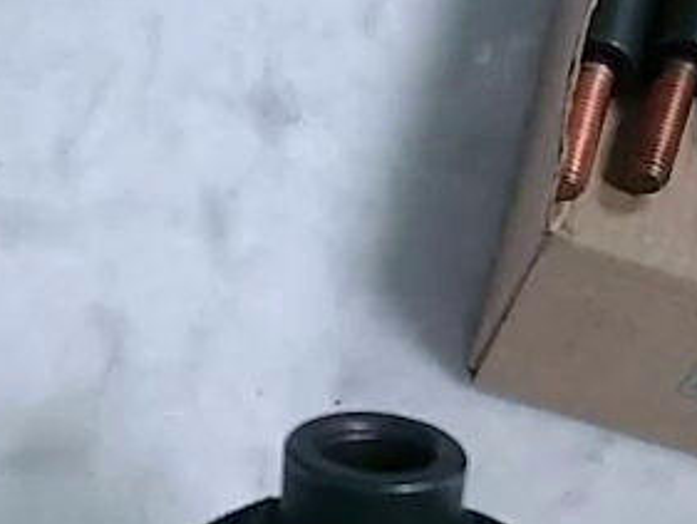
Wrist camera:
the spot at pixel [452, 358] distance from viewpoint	21.2 centimetres
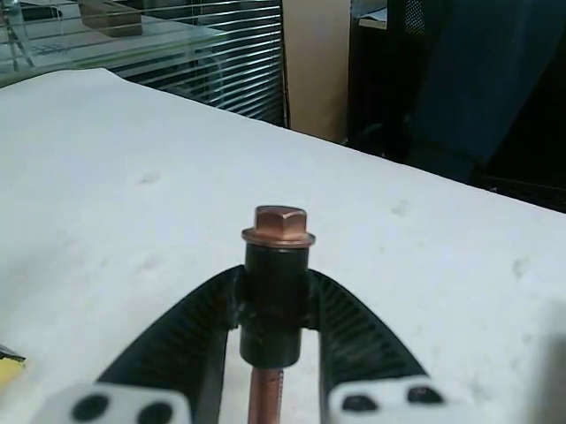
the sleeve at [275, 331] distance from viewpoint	12.2 centimetres
